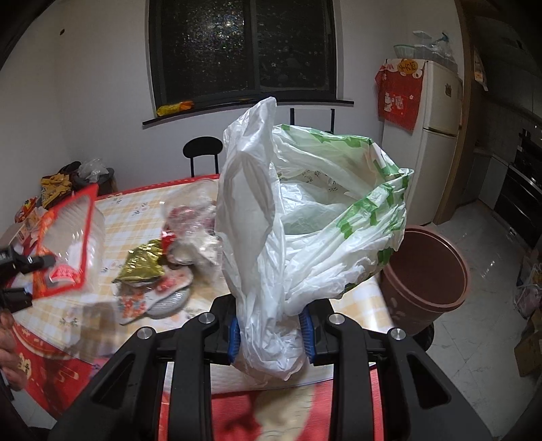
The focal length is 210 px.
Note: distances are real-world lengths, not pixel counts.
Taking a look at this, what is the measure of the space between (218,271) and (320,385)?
0.217 meters

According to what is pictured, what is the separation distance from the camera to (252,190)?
7.8cm

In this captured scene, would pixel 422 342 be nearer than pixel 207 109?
Yes

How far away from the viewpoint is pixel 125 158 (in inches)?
47.48

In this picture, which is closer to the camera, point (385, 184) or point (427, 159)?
point (385, 184)

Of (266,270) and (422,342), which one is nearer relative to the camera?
(266,270)

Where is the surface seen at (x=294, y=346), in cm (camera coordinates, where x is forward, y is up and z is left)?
(8.4, -5.6, -1.1)

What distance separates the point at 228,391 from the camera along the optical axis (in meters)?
0.176

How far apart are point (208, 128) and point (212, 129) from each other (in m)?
0.032

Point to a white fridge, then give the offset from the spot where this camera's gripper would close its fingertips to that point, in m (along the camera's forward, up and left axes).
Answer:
(437, 136), offset (0.869, 0.658, -1.168)

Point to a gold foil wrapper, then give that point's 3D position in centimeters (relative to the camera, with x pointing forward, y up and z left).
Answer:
(144, 263), at (30.0, -6.3, 20.9)

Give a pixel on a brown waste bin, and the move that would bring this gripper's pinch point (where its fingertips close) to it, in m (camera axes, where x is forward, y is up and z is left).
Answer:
(427, 275), offset (0.333, -0.107, -0.453)

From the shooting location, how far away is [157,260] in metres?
0.307

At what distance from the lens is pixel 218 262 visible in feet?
0.998

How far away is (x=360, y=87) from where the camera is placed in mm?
1306

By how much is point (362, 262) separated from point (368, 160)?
6.9 centimetres

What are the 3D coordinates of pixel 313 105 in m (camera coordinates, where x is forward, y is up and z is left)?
(1.355, 0.899, -0.326)

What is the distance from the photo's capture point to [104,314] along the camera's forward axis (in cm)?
26.6

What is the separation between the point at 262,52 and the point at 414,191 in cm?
152.4

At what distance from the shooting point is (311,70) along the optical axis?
1.308 metres
